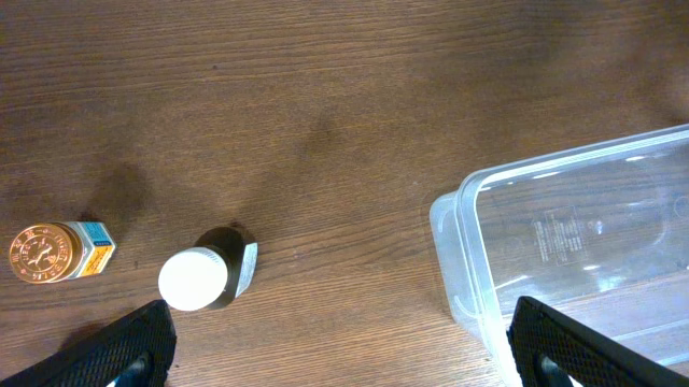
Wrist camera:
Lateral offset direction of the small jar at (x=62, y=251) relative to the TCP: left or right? left
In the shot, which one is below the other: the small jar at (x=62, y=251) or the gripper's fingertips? the gripper's fingertips
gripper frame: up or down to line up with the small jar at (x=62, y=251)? down
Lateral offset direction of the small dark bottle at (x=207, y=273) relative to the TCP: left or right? left
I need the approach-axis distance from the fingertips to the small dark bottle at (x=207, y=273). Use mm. 68 mm
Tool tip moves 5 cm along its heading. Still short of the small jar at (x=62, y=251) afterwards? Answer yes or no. yes
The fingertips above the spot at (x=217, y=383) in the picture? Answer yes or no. yes
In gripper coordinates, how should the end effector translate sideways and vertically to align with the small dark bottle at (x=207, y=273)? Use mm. 68 mm to the left, 40 mm down
